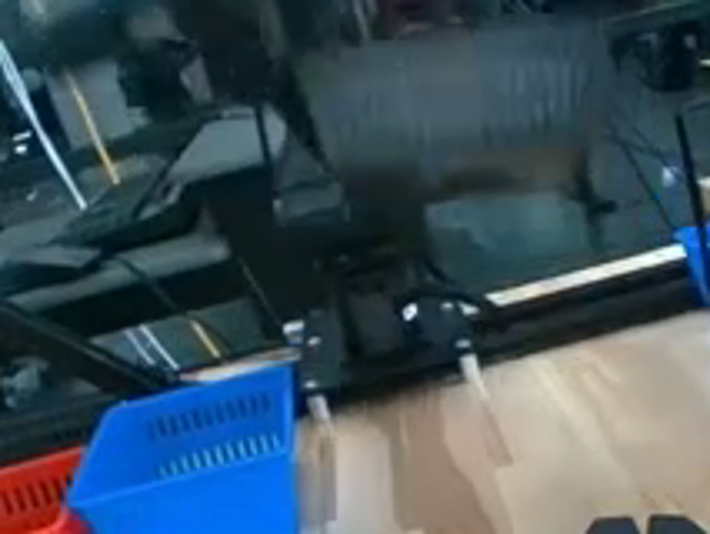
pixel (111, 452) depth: 63.3 centimeters
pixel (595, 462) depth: 55.5 centimeters
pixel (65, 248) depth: 121.1 centimeters
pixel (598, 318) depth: 75.5 centimeters
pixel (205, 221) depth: 122.8 centimeters
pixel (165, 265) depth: 115.4 centimeters
